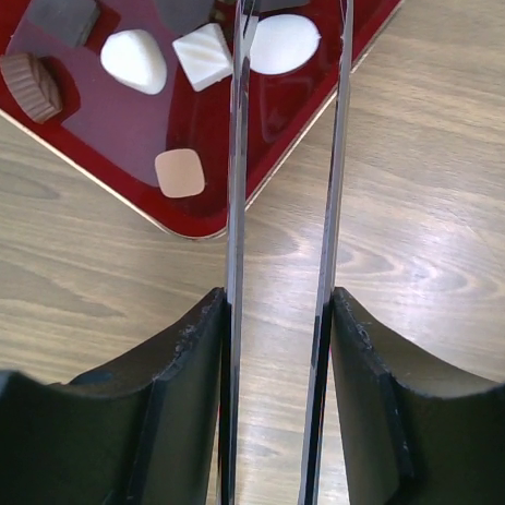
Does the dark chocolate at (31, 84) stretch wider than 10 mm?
yes

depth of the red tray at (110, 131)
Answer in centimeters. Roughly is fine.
I'd say 25 cm.

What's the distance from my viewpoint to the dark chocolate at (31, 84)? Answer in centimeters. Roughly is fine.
Maybe 22 cm.

